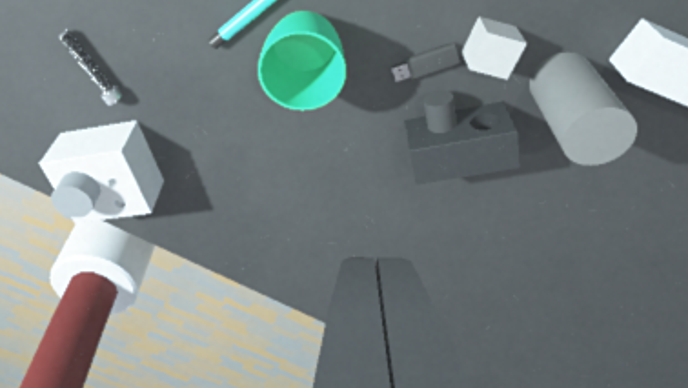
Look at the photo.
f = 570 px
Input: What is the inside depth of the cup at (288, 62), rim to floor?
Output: About 4.7 cm.
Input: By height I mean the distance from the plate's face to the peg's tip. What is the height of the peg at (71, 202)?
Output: About 2.0 cm.
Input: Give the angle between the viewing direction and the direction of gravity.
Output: About 40°.
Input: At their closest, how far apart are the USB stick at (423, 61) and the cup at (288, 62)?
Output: About 4.3 cm.
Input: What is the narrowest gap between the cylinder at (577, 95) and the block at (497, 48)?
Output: About 2.9 cm.
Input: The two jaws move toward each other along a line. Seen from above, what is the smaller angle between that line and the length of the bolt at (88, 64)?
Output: About 61°.
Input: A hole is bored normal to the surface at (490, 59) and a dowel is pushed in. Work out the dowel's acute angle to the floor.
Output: About 90°.
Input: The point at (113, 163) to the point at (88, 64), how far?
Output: About 7.9 cm.
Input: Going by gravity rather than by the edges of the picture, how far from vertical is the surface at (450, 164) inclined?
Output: About 90°.
